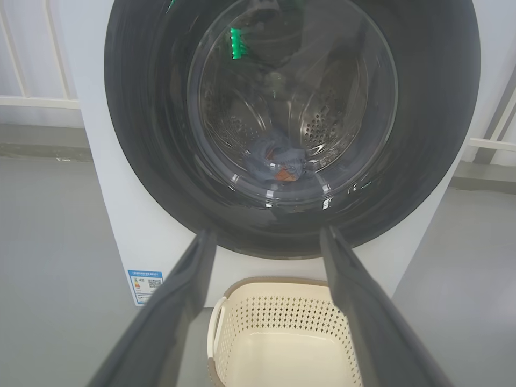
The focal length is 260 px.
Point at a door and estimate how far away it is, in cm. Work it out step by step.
Position in the image: (431, 134)
Edge pixels: (114, 129), (467, 129)
Size in pixels = 467 − 114 = 353 px
Real size ≈ 48.3 cm
Distance = focal length × real size ÷ size in pixels = 260 × 48.3 ÷ 353 = 35.6 cm
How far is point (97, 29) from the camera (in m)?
0.309
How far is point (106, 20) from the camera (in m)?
0.304
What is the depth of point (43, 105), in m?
1.119
